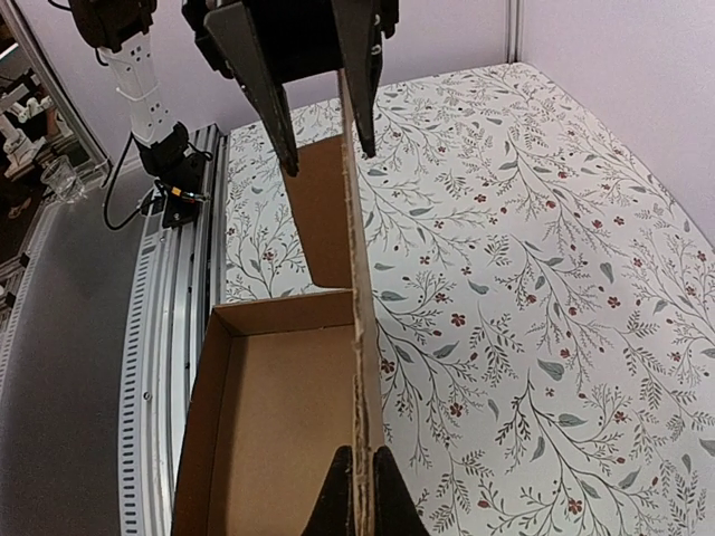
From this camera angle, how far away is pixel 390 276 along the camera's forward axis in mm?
472

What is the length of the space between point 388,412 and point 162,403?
0.917 ft

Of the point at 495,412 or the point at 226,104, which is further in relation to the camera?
the point at 226,104

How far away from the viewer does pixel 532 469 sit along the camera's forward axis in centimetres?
31.0

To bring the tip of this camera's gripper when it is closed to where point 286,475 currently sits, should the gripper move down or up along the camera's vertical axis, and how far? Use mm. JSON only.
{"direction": "down", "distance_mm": 151}

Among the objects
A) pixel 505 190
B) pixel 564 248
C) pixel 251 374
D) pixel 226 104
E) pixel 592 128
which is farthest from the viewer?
pixel 226 104

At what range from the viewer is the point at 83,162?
0.829m

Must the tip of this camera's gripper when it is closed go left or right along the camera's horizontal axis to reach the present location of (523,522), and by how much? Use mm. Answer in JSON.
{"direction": "right", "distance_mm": 154}

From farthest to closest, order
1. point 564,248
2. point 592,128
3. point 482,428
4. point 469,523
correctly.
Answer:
1. point 592,128
2. point 564,248
3. point 482,428
4. point 469,523

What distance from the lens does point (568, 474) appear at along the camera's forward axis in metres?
0.298

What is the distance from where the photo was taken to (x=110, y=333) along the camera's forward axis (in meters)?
0.491

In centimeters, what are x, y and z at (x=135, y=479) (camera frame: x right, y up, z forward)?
(-27.0, -25.8, 35.6)

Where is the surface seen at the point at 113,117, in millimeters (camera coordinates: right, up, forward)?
(-560, 338, 700)

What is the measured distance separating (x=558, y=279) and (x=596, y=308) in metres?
0.061

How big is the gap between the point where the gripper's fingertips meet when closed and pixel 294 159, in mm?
114

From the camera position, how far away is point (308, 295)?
0.393 metres

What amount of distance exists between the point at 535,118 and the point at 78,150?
3.627 ft

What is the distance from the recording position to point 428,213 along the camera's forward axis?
0.522 metres

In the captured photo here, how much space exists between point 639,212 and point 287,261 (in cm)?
52.4

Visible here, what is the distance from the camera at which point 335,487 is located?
71 millimetres

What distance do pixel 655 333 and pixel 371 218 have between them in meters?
0.409

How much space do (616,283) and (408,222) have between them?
292 millimetres

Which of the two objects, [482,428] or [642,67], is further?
[642,67]

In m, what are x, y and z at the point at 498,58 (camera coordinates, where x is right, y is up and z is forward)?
(0.344, 0.510, 0.801)

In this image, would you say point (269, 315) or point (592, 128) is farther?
point (592, 128)

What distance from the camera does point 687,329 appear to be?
1.136ft

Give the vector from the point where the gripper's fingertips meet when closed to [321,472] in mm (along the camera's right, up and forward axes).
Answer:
(-37, -144, 232)
